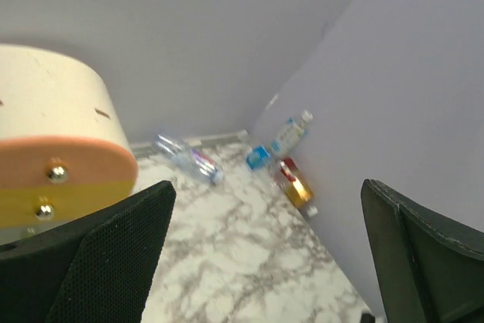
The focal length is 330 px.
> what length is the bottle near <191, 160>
18.6 centimetres or so.
